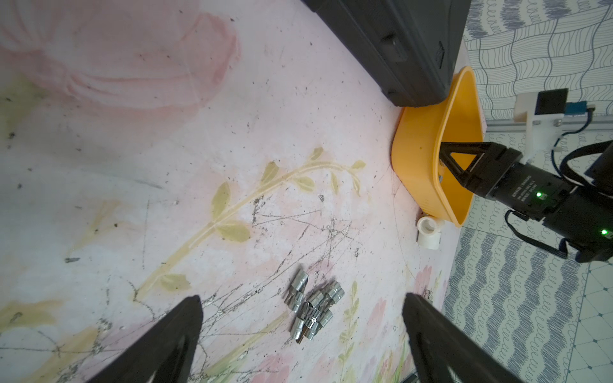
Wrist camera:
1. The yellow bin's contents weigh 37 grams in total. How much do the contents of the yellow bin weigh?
The contents of the yellow bin weigh 37 grams.
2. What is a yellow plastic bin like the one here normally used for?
Holding or sorting small items
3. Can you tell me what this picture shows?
A scuffed, floral-patterned surface holds a small cluster of shiny metal parts, with a yellow bin, a small white object and a dark robotic arm with cables towards the right, and dark gripper fingers at the bottom edge.
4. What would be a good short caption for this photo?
Metal parts on a worn floral tabletop
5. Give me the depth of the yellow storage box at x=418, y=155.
Looks like 10.7 inches.
